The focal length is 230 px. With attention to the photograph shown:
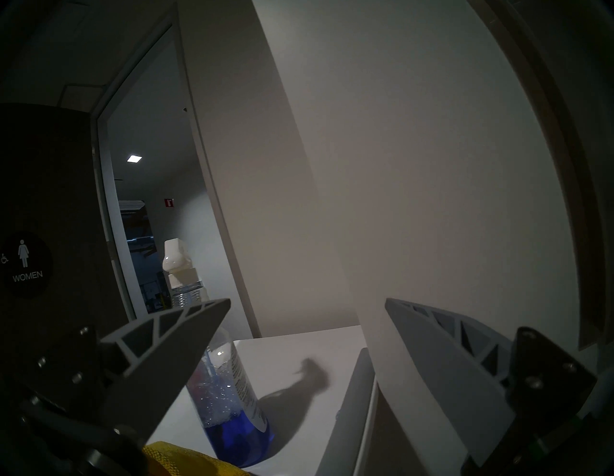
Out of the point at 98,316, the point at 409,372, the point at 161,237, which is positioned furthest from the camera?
the point at 161,237

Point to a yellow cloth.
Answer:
[186, 458]

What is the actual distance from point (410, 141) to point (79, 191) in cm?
159.0

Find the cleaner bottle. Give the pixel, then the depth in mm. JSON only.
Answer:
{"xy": [229, 399], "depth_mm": 228}

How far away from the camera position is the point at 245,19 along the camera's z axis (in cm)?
62.7

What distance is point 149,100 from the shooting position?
1.658 m

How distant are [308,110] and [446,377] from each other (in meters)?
0.338

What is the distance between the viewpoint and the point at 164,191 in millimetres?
3141

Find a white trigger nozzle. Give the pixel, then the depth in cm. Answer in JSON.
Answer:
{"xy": [176, 262], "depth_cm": 23.1}

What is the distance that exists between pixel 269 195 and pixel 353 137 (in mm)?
408

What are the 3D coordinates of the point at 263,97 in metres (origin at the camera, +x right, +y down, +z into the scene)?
(-0.123, -0.407, 0.633)

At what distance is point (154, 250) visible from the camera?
370.8cm

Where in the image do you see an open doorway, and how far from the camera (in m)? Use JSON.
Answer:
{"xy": [146, 199], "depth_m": 3.391}

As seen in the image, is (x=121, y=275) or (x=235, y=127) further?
(x=121, y=275)

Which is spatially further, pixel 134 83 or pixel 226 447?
pixel 134 83

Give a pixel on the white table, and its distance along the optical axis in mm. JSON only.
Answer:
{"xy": [299, 352], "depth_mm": 491}

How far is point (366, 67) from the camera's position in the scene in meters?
0.273

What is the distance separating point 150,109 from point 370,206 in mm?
2281

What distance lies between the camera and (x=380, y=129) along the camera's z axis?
277mm

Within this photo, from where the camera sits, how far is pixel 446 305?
0.269 meters

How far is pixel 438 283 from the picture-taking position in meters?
0.271

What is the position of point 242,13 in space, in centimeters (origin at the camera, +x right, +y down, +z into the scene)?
(-20.8, -73.7, 62.8)
